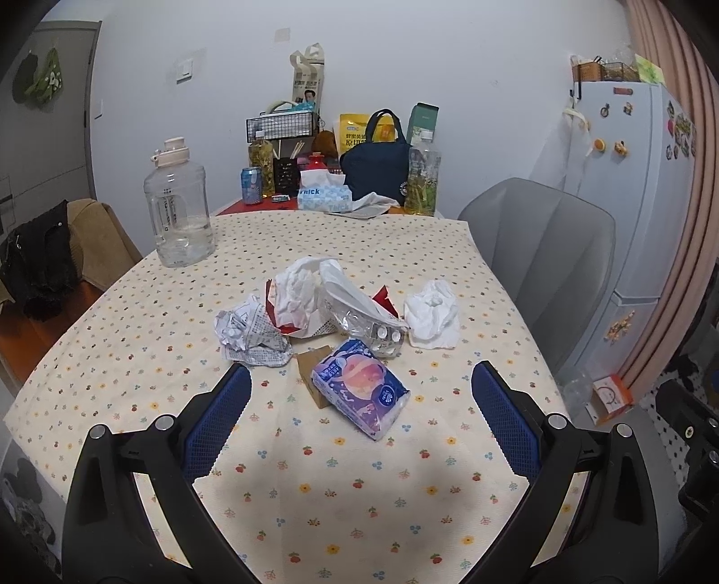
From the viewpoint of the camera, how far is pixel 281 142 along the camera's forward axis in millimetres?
878

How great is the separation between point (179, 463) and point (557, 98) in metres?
1.518

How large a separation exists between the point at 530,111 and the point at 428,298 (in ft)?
3.778

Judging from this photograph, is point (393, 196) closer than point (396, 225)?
No

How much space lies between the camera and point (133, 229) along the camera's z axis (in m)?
1.147

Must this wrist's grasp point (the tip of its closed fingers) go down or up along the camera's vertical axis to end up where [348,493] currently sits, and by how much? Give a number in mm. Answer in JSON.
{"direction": "down", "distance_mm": 108}

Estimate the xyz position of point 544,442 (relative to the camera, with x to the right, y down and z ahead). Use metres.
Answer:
(0.053, 0.045, 0.057)

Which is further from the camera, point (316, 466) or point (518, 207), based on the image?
point (518, 207)

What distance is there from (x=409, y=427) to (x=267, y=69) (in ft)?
4.040

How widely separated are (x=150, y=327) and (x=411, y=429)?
1.081ft

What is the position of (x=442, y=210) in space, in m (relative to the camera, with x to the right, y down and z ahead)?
(0.362, -0.335, 1.129)

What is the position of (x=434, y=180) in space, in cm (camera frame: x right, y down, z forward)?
(19.7, -28.0, 66.8)

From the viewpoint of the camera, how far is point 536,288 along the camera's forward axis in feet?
1.992

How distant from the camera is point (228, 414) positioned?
3.33 inches

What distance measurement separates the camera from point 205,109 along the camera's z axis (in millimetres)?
880

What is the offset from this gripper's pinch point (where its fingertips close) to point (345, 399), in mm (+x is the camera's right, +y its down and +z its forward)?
(-9, 46, 57)

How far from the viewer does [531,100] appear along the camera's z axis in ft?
2.711

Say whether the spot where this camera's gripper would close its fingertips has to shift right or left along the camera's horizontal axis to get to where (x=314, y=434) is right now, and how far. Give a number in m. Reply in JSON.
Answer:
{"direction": "left", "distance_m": 0.035}

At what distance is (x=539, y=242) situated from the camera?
0.614 m

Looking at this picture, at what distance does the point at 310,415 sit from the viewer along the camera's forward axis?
21.0 centimetres

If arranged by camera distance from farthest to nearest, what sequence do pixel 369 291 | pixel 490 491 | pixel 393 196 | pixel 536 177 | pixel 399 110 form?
pixel 536 177 → pixel 399 110 → pixel 393 196 → pixel 369 291 → pixel 490 491

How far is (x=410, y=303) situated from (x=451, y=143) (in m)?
0.938

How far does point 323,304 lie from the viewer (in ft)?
0.882

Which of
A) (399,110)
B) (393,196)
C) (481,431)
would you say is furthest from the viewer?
(399,110)

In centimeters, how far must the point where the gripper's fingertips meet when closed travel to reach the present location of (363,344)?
9.8

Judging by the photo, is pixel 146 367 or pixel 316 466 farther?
pixel 146 367

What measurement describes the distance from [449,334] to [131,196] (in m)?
1.624
